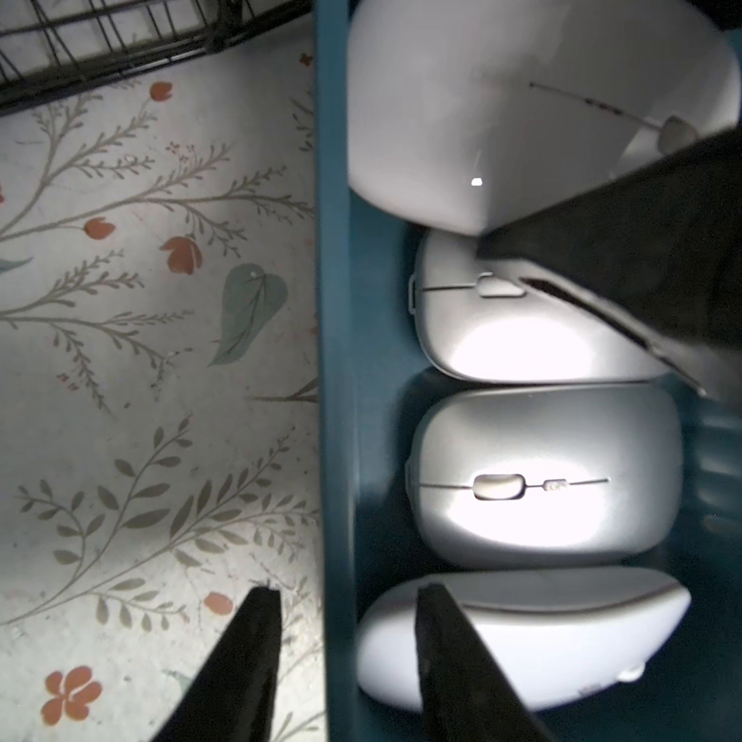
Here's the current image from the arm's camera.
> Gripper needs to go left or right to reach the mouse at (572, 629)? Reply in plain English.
The mouse at (572, 629) lies to the gripper's right.
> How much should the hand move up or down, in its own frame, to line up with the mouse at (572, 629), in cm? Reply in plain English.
For the arm to point straight at the mouse at (572, 629), its up/down shift in the tool frame is 2.5 centimeters down.
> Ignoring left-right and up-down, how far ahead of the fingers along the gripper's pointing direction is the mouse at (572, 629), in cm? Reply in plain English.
The along-axis distance from the fingertips to the mouse at (572, 629) works out to 1.1 centimeters.
